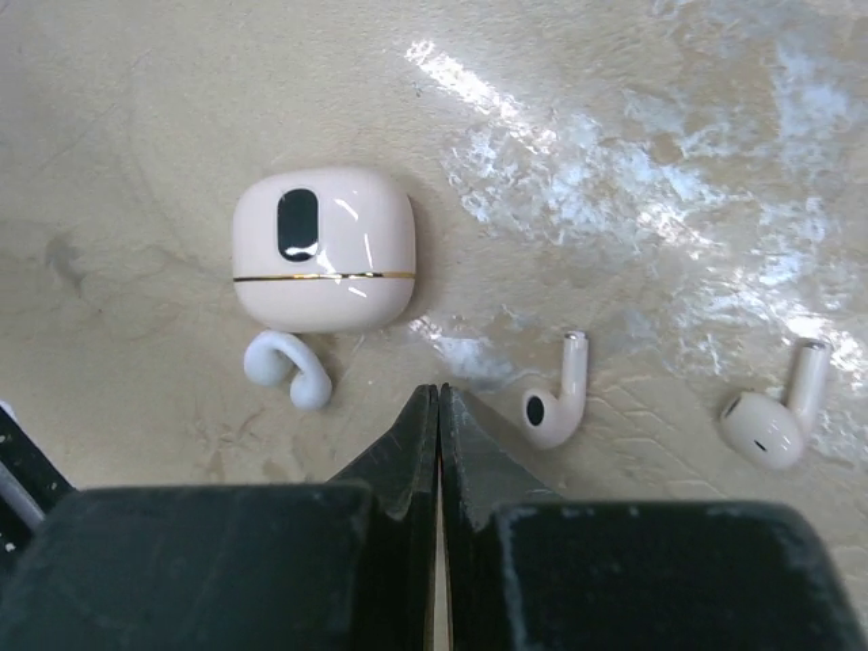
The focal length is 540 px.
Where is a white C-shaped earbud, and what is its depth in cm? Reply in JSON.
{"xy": [273, 353], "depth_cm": 15.4}
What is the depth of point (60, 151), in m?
0.192
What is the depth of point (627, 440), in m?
0.139
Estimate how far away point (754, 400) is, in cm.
12.1
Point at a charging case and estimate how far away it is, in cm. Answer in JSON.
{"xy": [323, 238], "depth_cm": 13.5}
